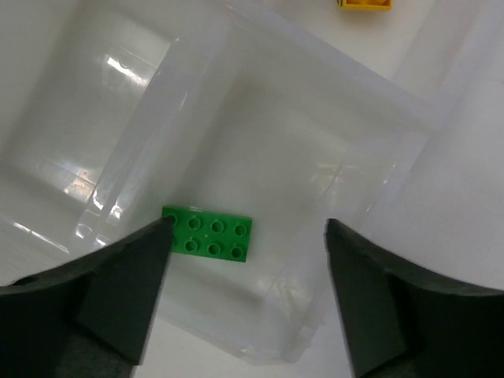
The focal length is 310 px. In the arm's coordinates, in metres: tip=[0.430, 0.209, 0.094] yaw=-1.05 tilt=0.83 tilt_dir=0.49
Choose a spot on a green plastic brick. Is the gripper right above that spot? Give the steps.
Green plastic brick: pixel (214, 235)
Where the gripper would land: (249, 207)
Offset right in the picture ≈ -0.025 m
Offset up in the picture ≈ -0.019 m
Picture right, in the arm's axes = (cos(yaw), sin(yaw)) = (cos(-1.05), sin(-1.05)) = (0.498, -0.867)
Picture up, in the arm's axes = (-sin(yaw), cos(yaw)) = (0.867, 0.498)
Move = offset right · picture right + offset up · picture up = -0.025 · (0.498, -0.867) + (-0.019) · (0.867, 0.498) = (-0.029, 0.012) m
Goal = tip + move = (0.430, 0.209) + (-0.029, 0.012) = (0.401, 0.221) m
Length of the move = √((-0.029)² + 0.012²) = 0.031 m
Lined up (within 0.02 m)? 0.031 ≥ 0.02, so no
